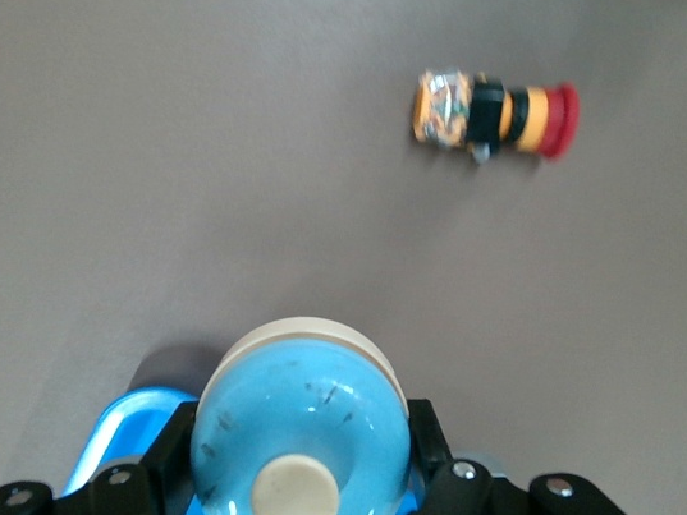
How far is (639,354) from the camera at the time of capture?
12.19 inches

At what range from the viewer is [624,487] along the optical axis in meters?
0.333

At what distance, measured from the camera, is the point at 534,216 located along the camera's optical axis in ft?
0.932

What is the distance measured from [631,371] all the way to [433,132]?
20.2 cm

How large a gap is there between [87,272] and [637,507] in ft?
1.255

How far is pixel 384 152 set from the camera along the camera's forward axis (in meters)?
0.271

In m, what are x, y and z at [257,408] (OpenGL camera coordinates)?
(-0.021, -0.036, -0.120)

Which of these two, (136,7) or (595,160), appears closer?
(136,7)

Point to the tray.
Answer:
(128,423)

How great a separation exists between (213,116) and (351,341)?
0.171 meters

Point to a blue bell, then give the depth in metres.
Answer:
(303, 423), 0.118 metres

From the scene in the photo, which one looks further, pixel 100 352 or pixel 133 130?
pixel 100 352

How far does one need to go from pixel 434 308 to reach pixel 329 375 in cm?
18.0

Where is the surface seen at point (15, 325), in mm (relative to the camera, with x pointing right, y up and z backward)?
(-190, -39, -284)

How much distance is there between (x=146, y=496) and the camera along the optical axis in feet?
0.349

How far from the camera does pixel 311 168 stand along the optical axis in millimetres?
271

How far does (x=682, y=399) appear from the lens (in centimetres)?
31.9

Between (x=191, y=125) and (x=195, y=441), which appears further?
(x=191, y=125)

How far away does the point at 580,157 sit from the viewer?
0.909ft
